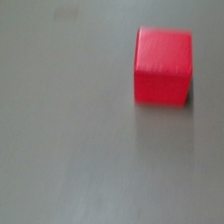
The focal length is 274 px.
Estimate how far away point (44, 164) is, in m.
0.224
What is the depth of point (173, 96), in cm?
24.5
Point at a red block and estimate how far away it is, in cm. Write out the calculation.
Location: (162, 67)
Opposite edges: (160, 105), (166, 29)
Span in the image = √((166 − 160)² + (105 − 29)²) = 76 px
Physical span ≈ 6.6 cm
Distance from the camera = focal length × physical span ÷ span in the image = 274 × 6.6 ÷ 76 = 23.8 cm
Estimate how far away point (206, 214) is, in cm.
20.9
